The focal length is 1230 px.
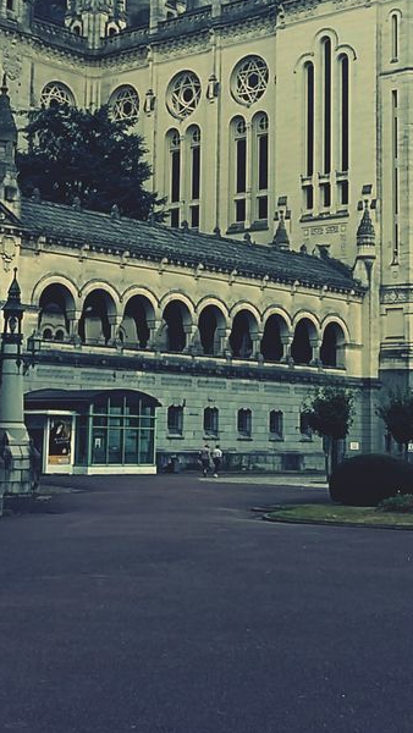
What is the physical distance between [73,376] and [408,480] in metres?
19.1

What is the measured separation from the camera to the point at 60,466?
46.3m

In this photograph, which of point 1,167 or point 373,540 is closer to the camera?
point 373,540

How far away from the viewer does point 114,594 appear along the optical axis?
52.3 feet

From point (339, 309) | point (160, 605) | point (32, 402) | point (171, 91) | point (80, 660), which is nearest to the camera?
point (80, 660)

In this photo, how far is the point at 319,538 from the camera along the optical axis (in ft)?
79.6

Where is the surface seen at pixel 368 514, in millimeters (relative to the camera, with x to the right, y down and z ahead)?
(3813, 3468, 29352)

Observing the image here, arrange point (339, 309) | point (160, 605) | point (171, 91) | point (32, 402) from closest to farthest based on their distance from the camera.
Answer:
point (160, 605), point (32, 402), point (339, 309), point (171, 91)

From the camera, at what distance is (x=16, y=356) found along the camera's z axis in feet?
111

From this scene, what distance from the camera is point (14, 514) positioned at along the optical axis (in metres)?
28.4

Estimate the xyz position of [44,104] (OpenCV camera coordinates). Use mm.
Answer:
(-10310, -16662, 77245)

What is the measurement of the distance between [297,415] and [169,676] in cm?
4981

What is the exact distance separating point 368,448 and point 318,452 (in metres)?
4.67

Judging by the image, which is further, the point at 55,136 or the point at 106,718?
the point at 55,136

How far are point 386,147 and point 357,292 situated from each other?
8.32m

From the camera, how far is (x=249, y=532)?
81.7 feet

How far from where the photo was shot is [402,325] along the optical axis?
213 feet

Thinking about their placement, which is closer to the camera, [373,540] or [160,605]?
[160,605]

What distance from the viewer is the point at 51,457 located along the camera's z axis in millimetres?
45895

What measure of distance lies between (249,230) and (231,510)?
4361cm

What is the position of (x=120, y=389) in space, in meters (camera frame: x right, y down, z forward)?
(-3.32, 0.84, 47.73)

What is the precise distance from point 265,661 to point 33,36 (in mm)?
69661

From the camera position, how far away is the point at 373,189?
66768 millimetres
